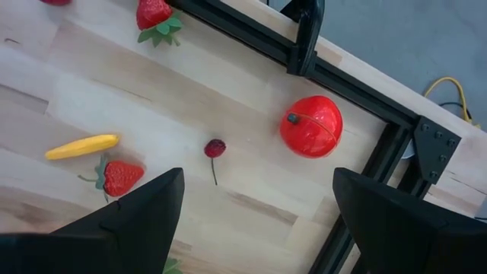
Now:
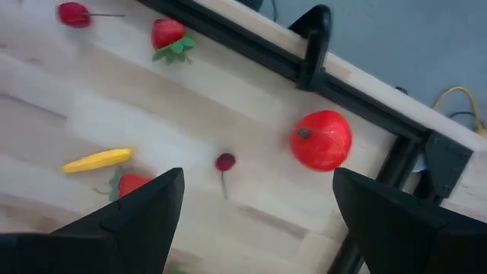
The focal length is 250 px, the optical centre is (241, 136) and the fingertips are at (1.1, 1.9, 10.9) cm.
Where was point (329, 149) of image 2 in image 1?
[319, 135]
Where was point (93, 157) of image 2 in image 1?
[78, 144]
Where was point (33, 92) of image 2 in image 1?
[10, 75]
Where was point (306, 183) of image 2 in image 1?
[296, 169]
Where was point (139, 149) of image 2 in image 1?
[126, 135]
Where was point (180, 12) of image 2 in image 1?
out of view
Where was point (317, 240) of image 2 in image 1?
[307, 227]
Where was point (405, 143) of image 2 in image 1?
[395, 129]
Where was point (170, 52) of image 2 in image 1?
[156, 33]
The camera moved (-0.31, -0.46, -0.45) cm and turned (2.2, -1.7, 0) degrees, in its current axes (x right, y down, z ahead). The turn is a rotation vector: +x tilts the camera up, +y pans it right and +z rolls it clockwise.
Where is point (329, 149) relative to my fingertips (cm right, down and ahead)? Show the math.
Same point in image 1: (319, 135)
Lens distortion: small
Corrected for the turn = (319, 135) rotated by (-2.2, 1.7, 0) degrees = (327, 145)
Parallax in y = 145 - 149 = -4 px, too small to triangulate
Estimated depth: about 22.1 cm
Right of the camera = (x - centre x) * depth / focal length = (329 - 241) * 22.1 / 250 = 7.8 cm
Down from the camera = (y - centre y) * depth / focal length = (149 - 136) * 22.1 / 250 = 1.1 cm
Offset = (right, down, depth) - fingertips = (7.8, 1.1, 22.1) - (1.1, 1.9, 10.9) = (6.7, -0.8, 11.2) cm
Would closing now pinch that exact spot? no
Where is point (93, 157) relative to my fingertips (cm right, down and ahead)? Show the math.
Same point in image 1: (78, 144)
Lens distortion: small
Corrected for the turn = (78, 144) rotated by (-2.2, 1.7, 0) degrees = (88, 153)
Parallax in x = 88 - 93 = -5 px, too small to triangulate
Estimated depth: about 23.7 cm
Right of the camera: about -14.2 cm
Down from the camera: about 2.1 cm
Offset = (right, down, depth) - fingertips = (-14.2, 2.1, 23.7) - (1.1, 1.9, 10.9) = (-15.3, 0.2, 12.8) cm
Would closing now pinch that exact spot? no
